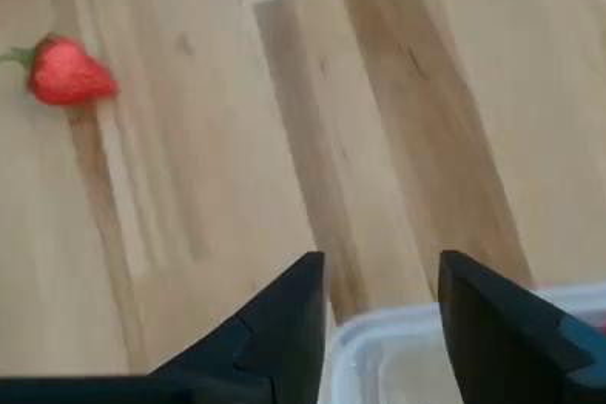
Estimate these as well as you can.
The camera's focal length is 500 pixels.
Query: What move in the gripper's own frame would carry the fingertips to the small red strawberry at (70, 79)?
Result: I'd say 5.1 inches left, 1.0 inches up and 5.0 inches forward.
